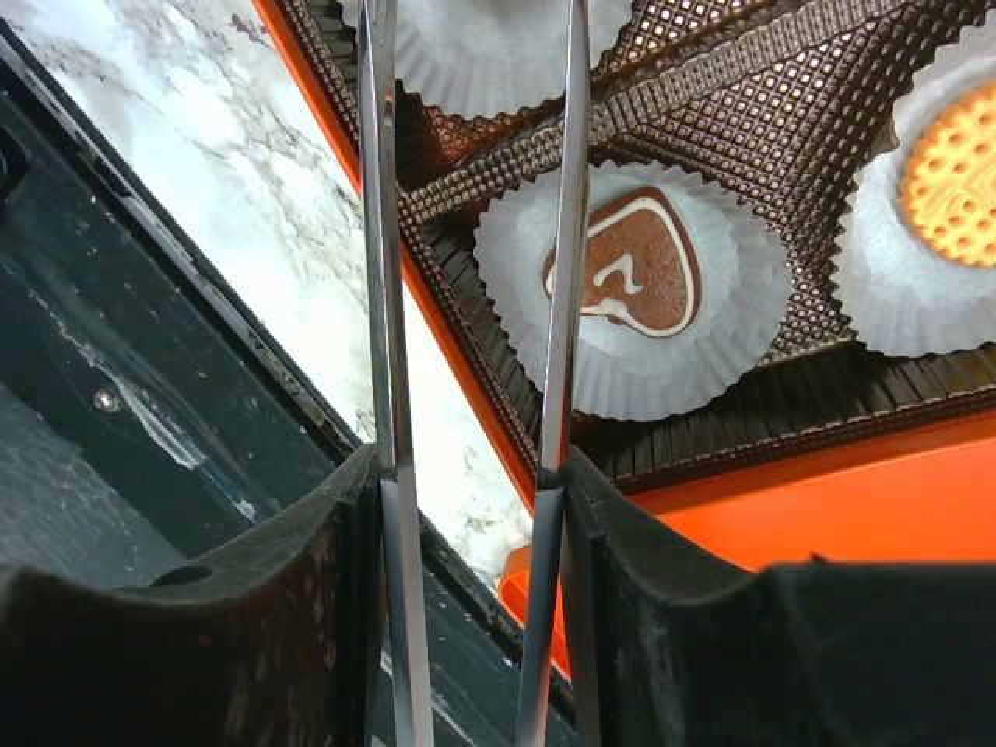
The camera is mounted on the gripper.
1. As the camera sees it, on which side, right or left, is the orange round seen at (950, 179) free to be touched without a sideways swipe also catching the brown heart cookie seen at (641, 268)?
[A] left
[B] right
[B] right
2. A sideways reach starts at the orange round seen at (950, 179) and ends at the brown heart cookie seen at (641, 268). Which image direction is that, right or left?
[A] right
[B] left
[B] left
